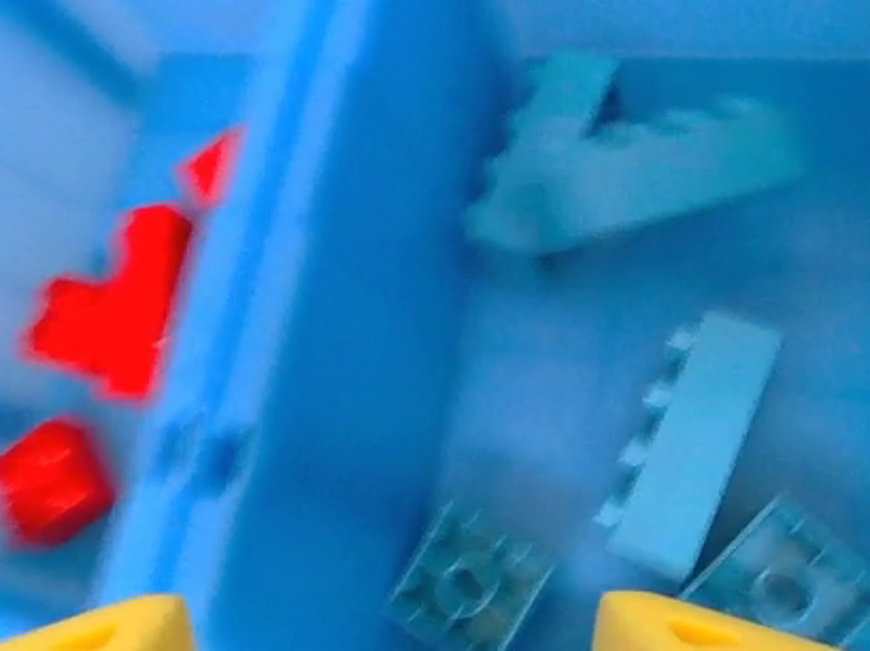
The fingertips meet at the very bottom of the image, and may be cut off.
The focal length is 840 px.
<question>How far should the end effector advance along its axis to be level with the light blue lego at pixel (677,466)?
(A) 17.5 centimeters
(B) 9.5 centimeters</question>
<answer>B</answer>
<question>How far should the end effector advance along its axis to be level with the long blue lego at pixel (785,575)?
(A) 4.5 centimeters
(B) 8.1 centimeters</question>
<answer>B</answer>
<question>How far should the end effector advance along its axis to be level with the red lego at pixel (49,483)?
(A) 55.8 centimeters
(B) 15.2 centimeters
(C) 106.8 centimeters
(D) 29.1 centimeters</question>
<answer>B</answer>
<question>Relative to the gripper, is the long blue lego at pixel (785,575) on the left?
(A) No
(B) Yes</question>
<answer>A</answer>
<question>Determine the left-right offset of the light blue lego at pixel (677,466) from the fingertips.
(A) left by 6.9 centimeters
(B) right by 6.9 centimeters</question>
<answer>B</answer>
<question>sideways offset the red lego at pixel (49,483) vs gripper
(A) left by 10.9 centimeters
(B) right by 10.9 centimeters</question>
<answer>A</answer>
